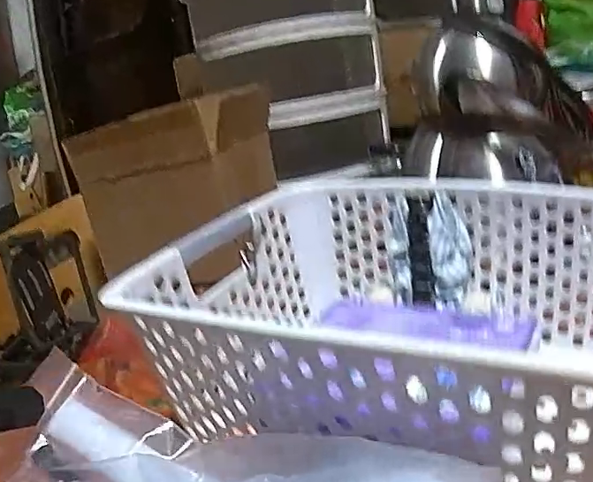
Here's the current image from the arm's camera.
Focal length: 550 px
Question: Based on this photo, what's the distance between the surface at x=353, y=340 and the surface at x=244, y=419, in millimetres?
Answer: 96 millimetres

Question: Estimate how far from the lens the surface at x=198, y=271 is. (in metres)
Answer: 0.360 metres

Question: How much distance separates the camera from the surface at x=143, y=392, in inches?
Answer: 16.3 inches

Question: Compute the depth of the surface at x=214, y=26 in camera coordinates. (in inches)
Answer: 25.3 inches

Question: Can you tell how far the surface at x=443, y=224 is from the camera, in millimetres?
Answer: 320 millimetres

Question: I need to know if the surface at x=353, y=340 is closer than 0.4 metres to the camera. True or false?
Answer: true

